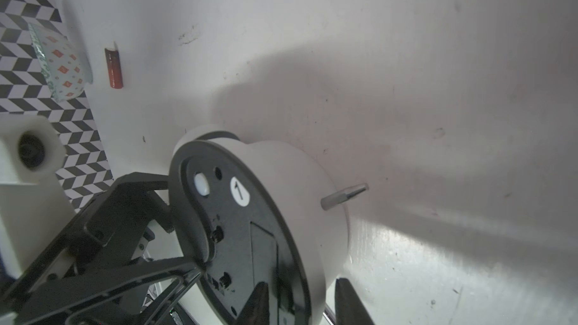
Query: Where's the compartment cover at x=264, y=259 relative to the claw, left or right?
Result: left
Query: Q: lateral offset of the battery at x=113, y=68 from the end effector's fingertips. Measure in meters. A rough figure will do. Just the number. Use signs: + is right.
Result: -0.24
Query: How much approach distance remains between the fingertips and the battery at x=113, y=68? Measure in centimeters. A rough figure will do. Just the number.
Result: 26
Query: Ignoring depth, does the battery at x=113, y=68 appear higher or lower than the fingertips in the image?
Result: higher
